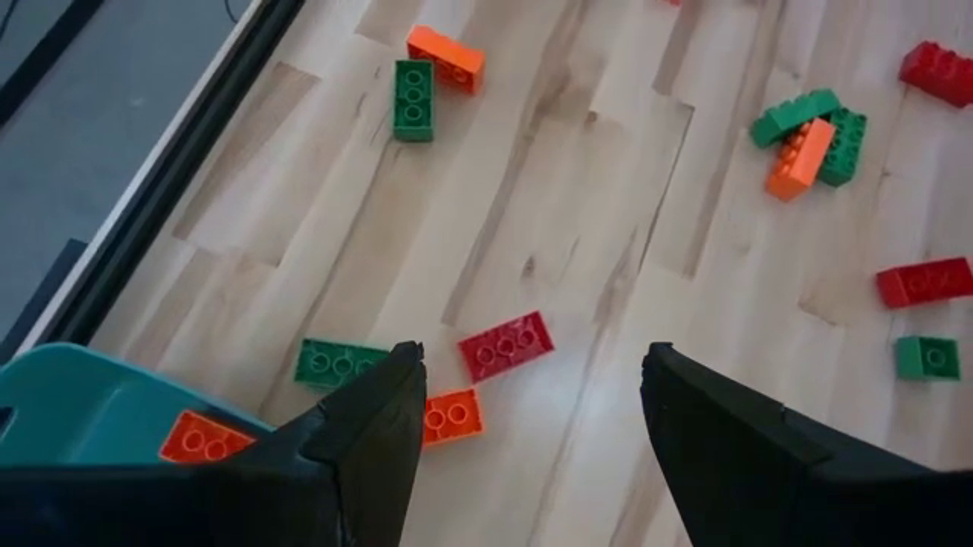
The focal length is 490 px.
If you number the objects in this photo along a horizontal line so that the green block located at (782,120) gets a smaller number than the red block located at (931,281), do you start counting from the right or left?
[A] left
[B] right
A
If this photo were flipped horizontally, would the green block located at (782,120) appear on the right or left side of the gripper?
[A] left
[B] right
A
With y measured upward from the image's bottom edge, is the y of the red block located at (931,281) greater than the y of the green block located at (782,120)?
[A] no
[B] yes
A
